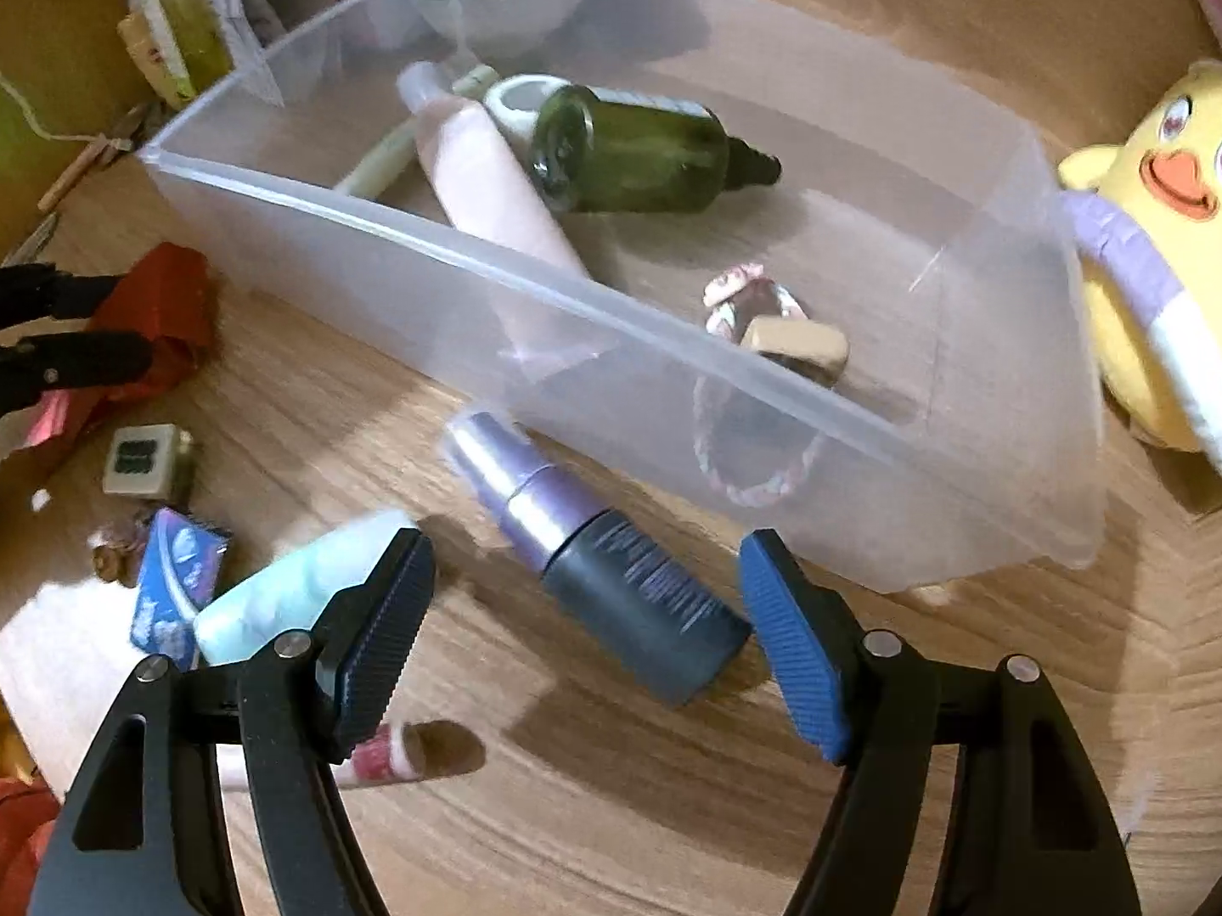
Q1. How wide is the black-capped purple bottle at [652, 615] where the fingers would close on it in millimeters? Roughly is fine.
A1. 23 mm.

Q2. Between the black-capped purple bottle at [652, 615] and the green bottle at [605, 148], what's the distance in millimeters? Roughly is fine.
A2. 121 mm.

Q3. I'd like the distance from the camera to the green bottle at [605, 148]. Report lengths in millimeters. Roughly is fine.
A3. 135 mm.

